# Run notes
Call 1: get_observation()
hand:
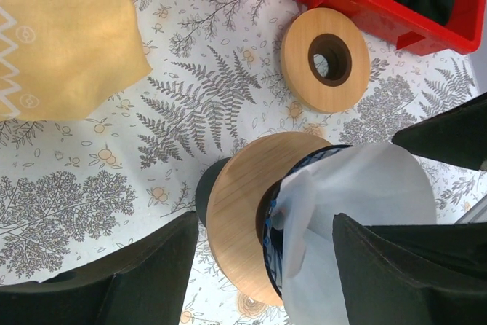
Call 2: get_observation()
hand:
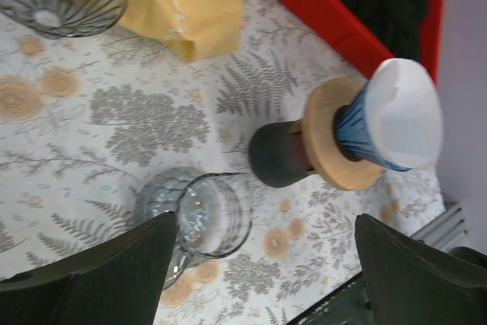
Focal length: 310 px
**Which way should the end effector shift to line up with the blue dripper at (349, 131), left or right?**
right

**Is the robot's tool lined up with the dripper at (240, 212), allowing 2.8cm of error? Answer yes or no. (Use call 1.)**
no

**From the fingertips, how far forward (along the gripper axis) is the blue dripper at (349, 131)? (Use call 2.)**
14.3cm

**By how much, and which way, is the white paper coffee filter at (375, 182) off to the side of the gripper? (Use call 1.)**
right 5.4cm

